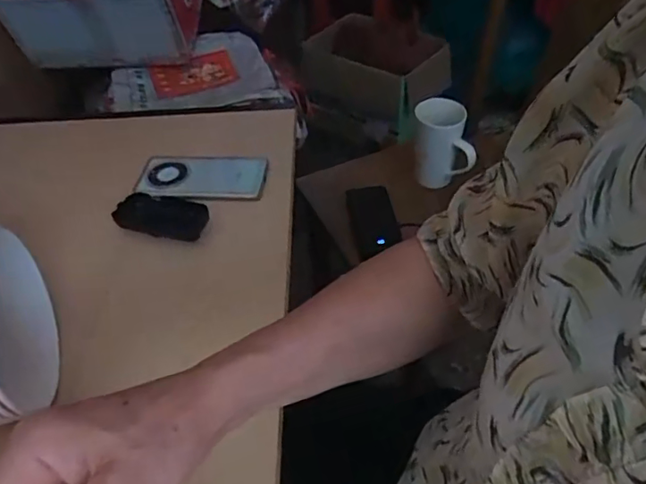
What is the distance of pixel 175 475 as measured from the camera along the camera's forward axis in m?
0.26

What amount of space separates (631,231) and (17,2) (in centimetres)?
115.4

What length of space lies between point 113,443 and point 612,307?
23.4 centimetres

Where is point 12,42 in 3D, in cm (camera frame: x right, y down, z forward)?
(-62.8, -40.5, 110.6)

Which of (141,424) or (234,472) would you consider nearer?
(141,424)

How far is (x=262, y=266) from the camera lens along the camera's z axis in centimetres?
66.1

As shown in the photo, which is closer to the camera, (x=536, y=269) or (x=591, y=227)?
(x=591, y=227)

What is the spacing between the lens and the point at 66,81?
4.003 feet

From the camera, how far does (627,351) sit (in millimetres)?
221

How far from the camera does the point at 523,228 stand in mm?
325

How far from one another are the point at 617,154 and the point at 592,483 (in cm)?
14.6

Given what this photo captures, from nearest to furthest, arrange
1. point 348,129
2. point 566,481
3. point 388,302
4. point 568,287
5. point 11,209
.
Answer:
point 566,481, point 568,287, point 388,302, point 11,209, point 348,129

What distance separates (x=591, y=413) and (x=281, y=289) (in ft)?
1.56

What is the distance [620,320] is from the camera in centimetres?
22.4

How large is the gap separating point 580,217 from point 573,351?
65 millimetres

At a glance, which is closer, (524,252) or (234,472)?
(524,252)

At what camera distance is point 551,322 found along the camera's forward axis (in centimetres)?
25.1

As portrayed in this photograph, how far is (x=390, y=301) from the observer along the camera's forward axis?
0.37 metres

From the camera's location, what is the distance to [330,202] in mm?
875

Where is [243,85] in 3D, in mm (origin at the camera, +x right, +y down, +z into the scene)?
(-181, -358, 1220)

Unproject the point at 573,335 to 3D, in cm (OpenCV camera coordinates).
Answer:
(11.5, 4.3, 23.8)

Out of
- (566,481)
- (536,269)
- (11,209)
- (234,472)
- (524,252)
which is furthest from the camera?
(11,209)

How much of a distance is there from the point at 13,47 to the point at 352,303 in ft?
3.56
